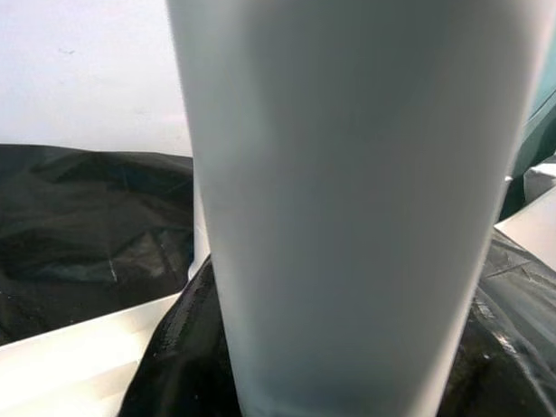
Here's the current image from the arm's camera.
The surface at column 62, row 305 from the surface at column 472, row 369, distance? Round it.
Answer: 38 centimetres
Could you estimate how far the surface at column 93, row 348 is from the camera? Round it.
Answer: 31 centimetres
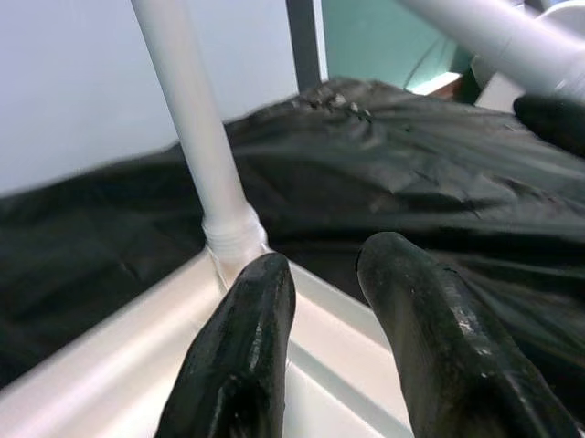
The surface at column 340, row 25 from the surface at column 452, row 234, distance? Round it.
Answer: 62 centimetres
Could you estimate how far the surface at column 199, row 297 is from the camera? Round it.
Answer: 30 centimetres
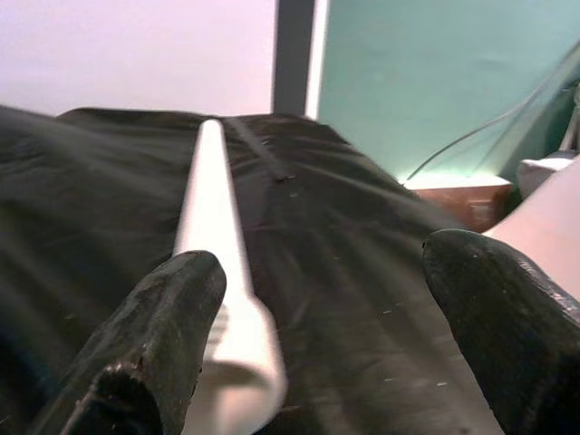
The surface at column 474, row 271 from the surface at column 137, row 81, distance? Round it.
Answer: 53 centimetres
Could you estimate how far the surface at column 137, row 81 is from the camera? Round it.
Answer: 50 centimetres
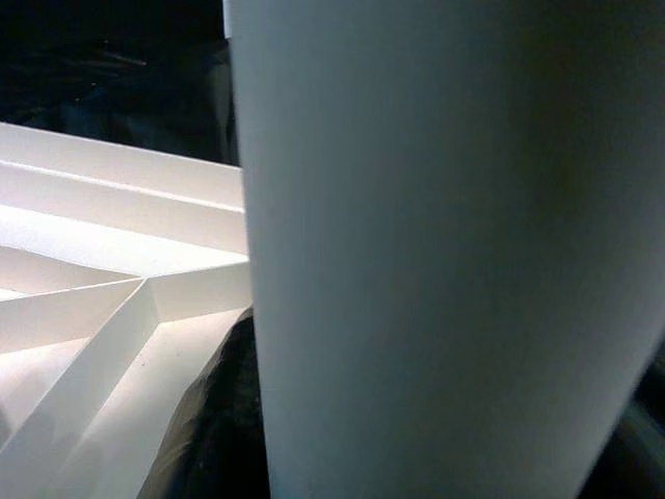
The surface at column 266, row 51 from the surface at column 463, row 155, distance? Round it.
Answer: 2 centimetres
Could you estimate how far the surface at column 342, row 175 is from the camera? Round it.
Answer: 4 centimetres
